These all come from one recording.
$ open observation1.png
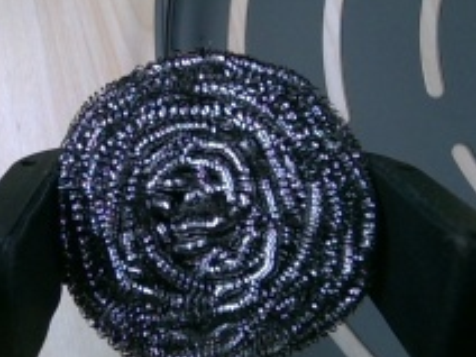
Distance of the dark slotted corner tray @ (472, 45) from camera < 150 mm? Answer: no
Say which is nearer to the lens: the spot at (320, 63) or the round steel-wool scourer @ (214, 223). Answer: Closer: the round steel-wool scourer @ (214, 223)
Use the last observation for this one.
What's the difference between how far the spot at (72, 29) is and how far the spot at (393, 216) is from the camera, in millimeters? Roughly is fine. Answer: The spot at (72, 29) is farther by 122 mm.
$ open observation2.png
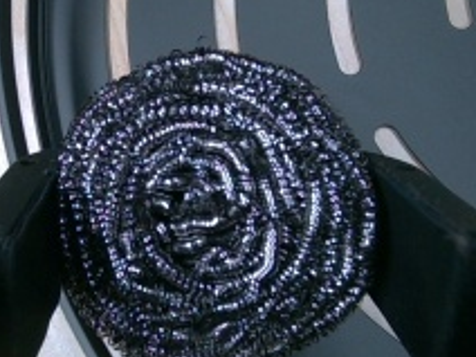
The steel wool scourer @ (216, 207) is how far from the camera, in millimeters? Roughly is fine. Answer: The camera is 70 mm from the steel wool scourer @ (216, 207).
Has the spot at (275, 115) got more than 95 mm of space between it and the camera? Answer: no
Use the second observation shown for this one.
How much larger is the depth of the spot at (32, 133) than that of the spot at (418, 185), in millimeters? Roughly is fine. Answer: That's about 83 mm.
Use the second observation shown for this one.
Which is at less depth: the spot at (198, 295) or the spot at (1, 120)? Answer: That would be the spot at (198, 295).
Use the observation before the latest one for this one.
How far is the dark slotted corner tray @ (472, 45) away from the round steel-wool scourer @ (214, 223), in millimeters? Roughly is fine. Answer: 185 mm
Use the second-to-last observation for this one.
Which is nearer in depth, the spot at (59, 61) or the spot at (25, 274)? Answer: The spot at (25, 274) is closest.
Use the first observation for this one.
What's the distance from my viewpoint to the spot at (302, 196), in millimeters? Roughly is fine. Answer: 71 mm or so.
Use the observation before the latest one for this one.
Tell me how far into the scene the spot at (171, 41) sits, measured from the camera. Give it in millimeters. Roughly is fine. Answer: About 204 mm.
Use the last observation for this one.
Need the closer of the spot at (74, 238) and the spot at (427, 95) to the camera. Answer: That's the spot at (74, 238).
